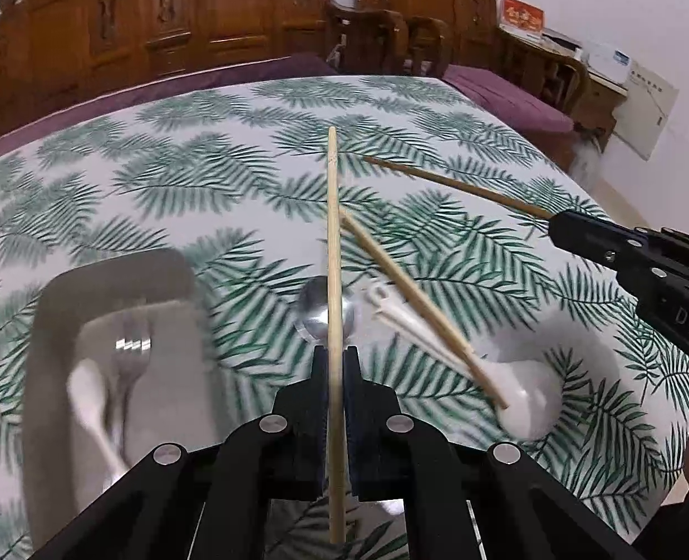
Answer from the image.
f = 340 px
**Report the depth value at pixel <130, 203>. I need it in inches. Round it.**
12 inches

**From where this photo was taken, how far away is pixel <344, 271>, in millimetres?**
273 millimetres

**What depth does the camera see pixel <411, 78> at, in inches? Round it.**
25 inches

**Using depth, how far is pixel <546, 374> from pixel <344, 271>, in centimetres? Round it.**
17 centimetres

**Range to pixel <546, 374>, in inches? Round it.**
8 inches

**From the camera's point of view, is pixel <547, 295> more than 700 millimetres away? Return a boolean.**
false

